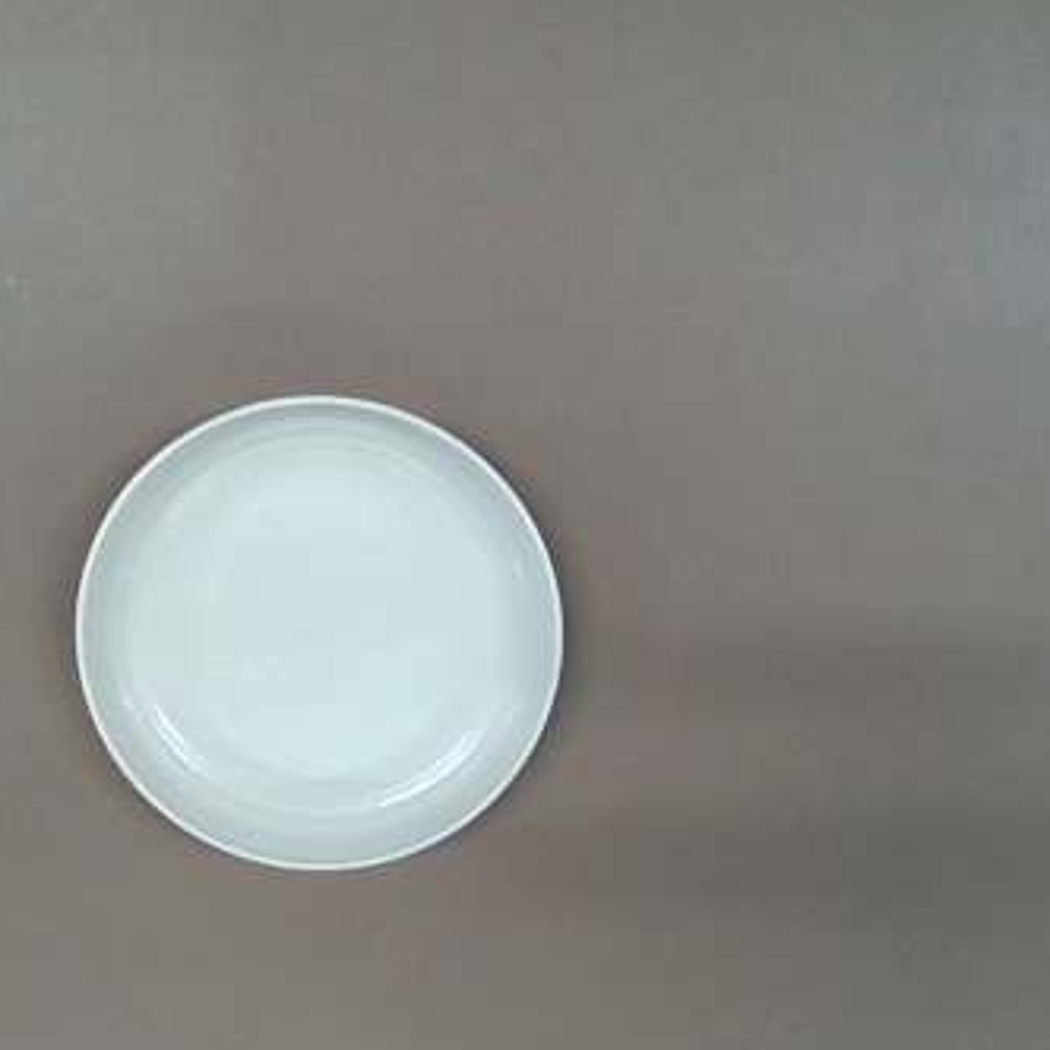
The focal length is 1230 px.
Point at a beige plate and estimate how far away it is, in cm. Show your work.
Location: (321, 630)
Opposite edges: (74, 634), (564, 634)
Size in the image = 564 - 74 = 490 px
True size ≈ 20.0 cm
Depth = focal length · true size / size in the image = 1230 · 20.0 / 490 = 50.2 cm
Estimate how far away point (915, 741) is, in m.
0.54
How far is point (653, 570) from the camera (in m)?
0.52
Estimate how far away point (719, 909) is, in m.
0.56
